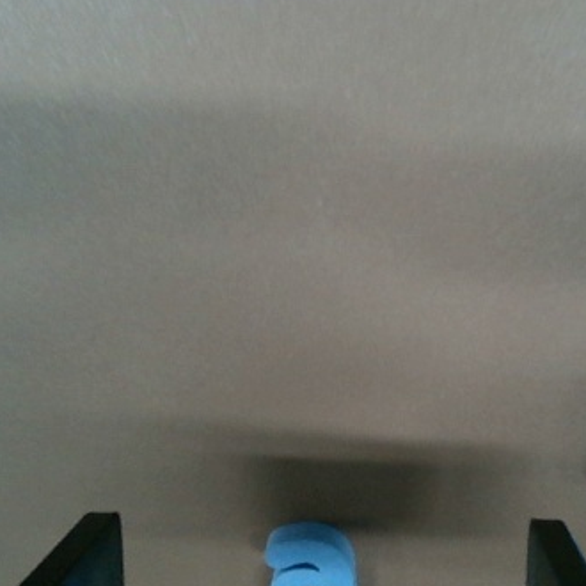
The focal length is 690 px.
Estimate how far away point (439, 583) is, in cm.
19.0
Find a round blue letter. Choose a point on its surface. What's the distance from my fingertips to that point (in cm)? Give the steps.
Where the fingertips would meet: at (326, 552), depth ≈ 16.4 cm
Round blue letter: at (313, 583), depth ≈ 18.3 cm
Ahead = object depth − fingertip depth = 18.3 − 16.4 = 1.9 cm
Right of the fingertips ≈ -0.5 cm
Down from the fingertips ≈ 1.6 cm
Distance = √(ahead² + right² + down²) = √(1.9² + (-0.5)² + 1.6²) = 2.5 cm
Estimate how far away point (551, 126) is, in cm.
15.7
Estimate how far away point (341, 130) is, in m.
0.159
